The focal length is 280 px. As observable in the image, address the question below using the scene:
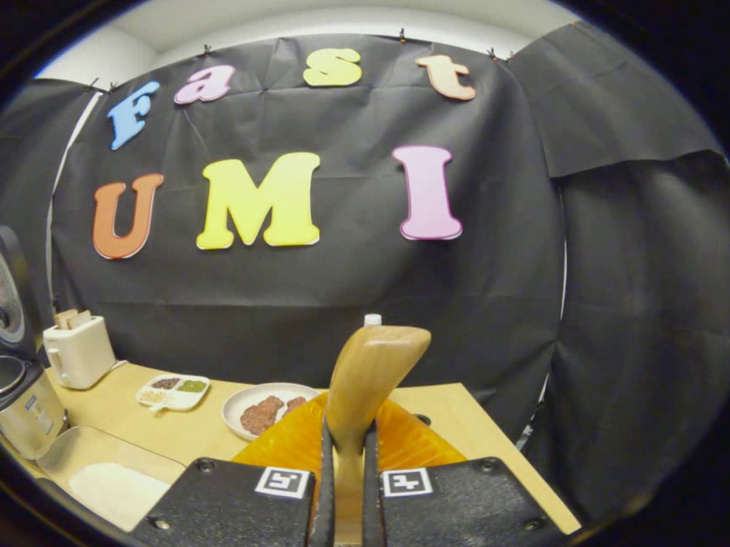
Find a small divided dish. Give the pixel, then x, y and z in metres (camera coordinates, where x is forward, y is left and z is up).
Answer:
(172,391), at (0.430, 0.406, -0.282)

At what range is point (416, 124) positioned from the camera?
2.277 feet

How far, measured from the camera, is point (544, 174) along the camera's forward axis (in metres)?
0.68

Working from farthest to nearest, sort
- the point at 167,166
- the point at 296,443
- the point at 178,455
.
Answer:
the point at 167,166, the point at 178,455, the point at 296,443

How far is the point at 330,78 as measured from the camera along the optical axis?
26.39 inches

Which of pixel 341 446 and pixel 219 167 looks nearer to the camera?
pixel 341 446

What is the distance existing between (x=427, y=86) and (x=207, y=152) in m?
0.73

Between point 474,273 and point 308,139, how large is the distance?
620 millimetres

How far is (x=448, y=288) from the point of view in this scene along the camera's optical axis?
70.4cm

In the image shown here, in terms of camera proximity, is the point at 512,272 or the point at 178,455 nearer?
the point at 178,455

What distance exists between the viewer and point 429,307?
0.70 meters

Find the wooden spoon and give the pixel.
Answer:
(367,380)

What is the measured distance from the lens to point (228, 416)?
37.3cm

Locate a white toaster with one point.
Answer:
(77, 350)

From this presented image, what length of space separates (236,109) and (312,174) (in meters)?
0.38

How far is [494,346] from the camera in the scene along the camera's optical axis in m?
0.71

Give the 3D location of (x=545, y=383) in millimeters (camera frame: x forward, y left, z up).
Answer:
(714, -619, -406)

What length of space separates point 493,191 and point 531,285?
0.32 metres

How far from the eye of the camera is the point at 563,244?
2.243ft

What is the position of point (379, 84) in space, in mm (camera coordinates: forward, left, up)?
(689, -61, 697)
